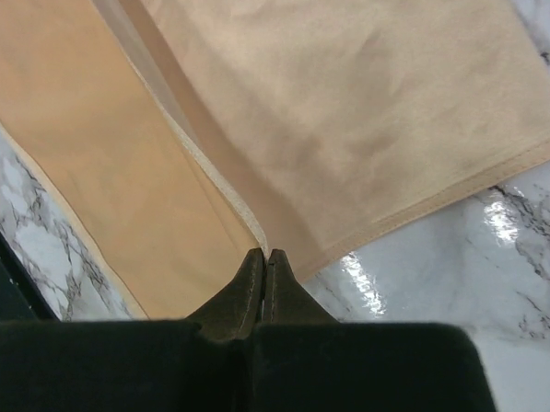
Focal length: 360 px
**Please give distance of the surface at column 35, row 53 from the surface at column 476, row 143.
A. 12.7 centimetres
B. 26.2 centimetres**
B. 26.2 centimetres

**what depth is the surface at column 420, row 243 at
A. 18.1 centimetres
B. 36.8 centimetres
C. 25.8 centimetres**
A. 18.1 centimetres

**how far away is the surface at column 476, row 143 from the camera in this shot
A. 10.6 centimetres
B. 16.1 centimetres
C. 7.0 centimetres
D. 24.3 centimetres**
B. 16.1 centimetres

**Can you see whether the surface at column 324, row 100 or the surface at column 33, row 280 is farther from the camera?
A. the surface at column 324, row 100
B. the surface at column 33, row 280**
B. the surface at column 33, row 280

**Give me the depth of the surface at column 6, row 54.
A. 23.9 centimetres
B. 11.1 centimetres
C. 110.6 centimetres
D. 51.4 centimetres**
A. 23.9 centimetres

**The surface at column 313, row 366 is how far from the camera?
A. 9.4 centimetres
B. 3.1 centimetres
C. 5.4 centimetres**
B. 3.1 centimetres

